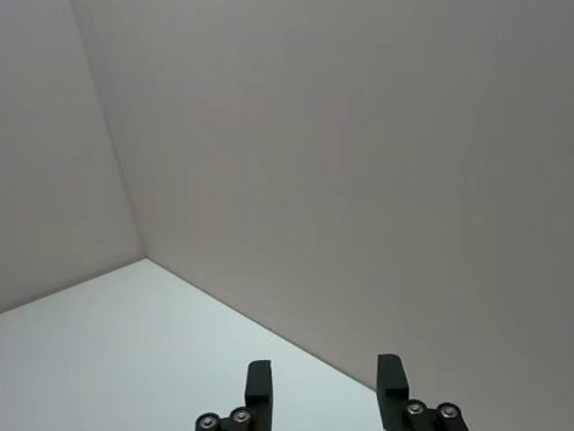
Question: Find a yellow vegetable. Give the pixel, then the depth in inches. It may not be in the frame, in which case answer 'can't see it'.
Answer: can't see it

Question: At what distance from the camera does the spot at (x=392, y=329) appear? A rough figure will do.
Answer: 16 inches

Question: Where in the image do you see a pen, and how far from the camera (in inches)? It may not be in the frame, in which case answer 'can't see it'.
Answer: can't see it

